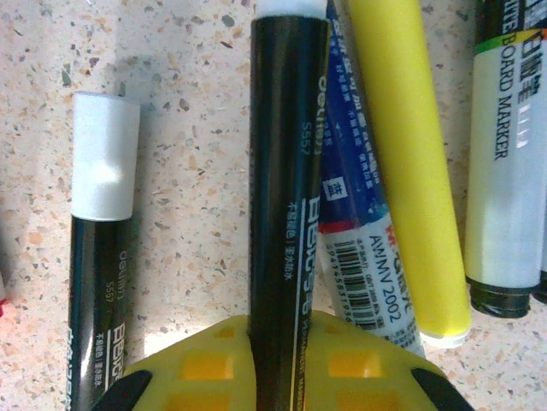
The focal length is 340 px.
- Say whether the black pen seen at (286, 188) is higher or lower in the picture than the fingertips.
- higher
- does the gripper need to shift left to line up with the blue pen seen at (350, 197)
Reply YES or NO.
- NO
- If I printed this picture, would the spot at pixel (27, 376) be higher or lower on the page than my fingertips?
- lower
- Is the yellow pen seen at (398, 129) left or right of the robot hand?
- right
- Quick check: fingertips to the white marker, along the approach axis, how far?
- 0.6cm
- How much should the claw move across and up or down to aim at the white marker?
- right by 5.2cm and up by 5.0cm
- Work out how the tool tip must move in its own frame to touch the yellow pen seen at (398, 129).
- right by 2.6cm, up by 5.5cm and forward by 0.6cm
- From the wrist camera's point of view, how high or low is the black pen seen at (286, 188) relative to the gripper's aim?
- up by 4.8cm
